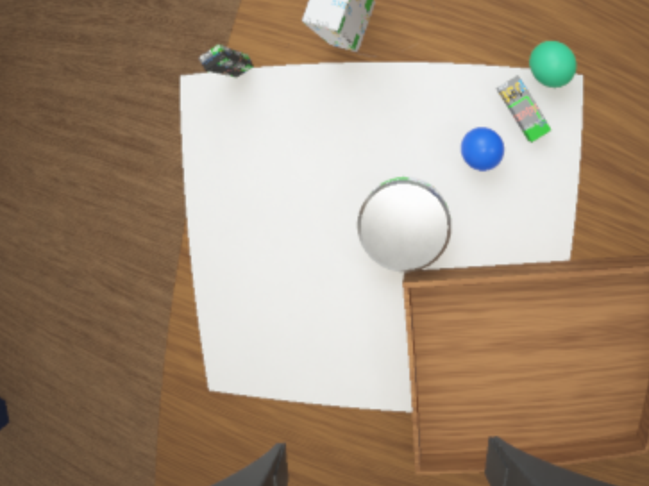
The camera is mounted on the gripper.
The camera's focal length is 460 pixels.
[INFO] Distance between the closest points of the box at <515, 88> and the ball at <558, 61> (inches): 0.4
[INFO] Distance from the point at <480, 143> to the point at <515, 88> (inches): 2.6
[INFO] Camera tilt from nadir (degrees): 19
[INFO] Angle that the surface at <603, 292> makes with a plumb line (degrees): 90
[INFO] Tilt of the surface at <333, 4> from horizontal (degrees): 1
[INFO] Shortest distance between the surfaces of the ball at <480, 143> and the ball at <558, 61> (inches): 2.4
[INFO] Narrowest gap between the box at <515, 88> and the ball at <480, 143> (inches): 0.9
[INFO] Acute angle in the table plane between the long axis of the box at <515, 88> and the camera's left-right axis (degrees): 55
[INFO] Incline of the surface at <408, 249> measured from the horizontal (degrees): 0
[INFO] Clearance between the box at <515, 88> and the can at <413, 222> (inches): 3.8
